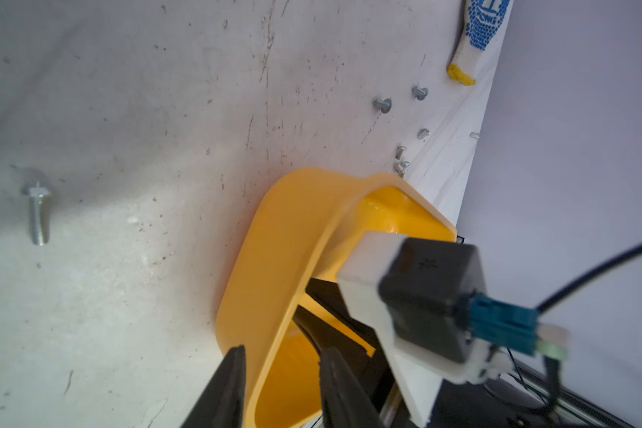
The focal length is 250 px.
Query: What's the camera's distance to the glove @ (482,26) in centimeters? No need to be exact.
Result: 30 cm
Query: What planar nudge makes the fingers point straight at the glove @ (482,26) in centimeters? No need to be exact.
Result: right 24 cm; up 15 cm
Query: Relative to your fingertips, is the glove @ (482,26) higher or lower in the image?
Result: higher
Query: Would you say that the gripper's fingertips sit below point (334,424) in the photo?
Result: no
